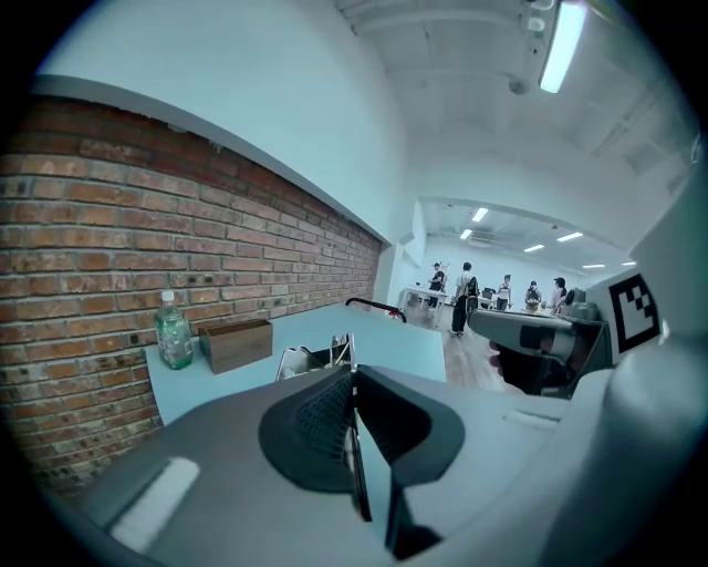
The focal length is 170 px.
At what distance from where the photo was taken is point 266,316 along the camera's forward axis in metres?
0.735

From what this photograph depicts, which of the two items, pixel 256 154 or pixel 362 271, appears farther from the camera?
pixel 362 271

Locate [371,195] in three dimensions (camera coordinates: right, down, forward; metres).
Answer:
(0.139, -0.680, 1.184)

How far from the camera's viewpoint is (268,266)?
27.47 inches

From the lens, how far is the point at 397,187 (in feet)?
5.672

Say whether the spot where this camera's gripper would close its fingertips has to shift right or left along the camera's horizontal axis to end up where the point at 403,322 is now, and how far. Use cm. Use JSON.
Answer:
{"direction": "right", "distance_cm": 33.7}

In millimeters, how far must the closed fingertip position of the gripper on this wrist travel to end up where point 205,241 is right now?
630

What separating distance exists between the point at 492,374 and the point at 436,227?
4.871 m

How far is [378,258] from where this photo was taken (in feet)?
6.686

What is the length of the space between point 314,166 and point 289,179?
0.412 feet

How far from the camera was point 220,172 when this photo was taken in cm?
41.4

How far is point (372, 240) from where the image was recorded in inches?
68.20

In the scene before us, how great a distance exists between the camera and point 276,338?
60.2cm

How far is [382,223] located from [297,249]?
0.960 metres

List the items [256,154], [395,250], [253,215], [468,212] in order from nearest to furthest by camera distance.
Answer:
[256,154] < [253,215] < [395,250] < [468,212]

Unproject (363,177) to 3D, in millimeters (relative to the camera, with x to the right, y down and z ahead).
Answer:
(71, -729, 1027)

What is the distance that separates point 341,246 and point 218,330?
98.4 centimetres

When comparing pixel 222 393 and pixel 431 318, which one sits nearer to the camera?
pixel 222 393

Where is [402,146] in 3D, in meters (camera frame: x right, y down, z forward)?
(0.607, -1.703, 1.674)

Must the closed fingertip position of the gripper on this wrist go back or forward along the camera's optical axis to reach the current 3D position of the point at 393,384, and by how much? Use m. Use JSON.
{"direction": "back", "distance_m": 0.034}

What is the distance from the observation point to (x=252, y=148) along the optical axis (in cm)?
39.9

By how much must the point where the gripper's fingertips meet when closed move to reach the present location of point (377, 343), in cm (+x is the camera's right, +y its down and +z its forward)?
(10.4, 22.0, 61.8)

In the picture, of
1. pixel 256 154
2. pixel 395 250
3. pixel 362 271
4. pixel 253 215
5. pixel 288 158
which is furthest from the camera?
pixel 395 250

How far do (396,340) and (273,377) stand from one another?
0.596m

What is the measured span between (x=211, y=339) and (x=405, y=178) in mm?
2458

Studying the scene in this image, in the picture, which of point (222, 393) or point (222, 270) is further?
point (222, 270)

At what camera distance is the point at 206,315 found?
480 mm
